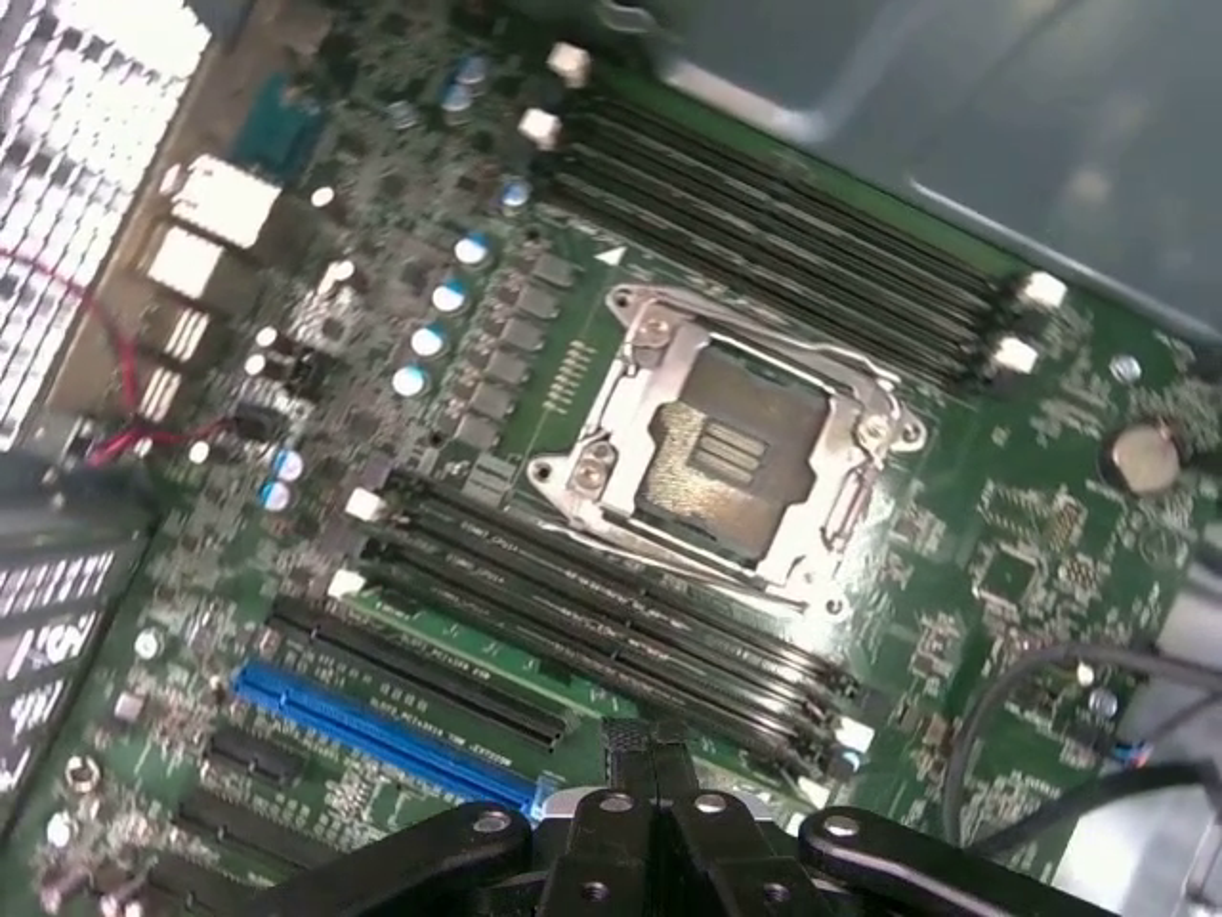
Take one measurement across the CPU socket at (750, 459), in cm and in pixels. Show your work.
Physical span ≈ 8.5 cm
Opposite edges: (596, 402), (868, 503)
Span in the image = sqrt((868 - 596)^2 + (503 - 402)^2) = 290 px
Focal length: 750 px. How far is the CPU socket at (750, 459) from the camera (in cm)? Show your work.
Distance from the camera = focal length * physical span / span in the image = 750 * 8.5 / 290 = 22.0 cm
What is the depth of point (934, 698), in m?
0.224
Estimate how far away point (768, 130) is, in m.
0.226
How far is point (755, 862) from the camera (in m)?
0.089
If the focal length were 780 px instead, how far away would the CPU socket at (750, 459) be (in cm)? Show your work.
Distance from the camera = focal length * physical span / span in the image = 780 * 8.5 / 290 = 22.9 cm
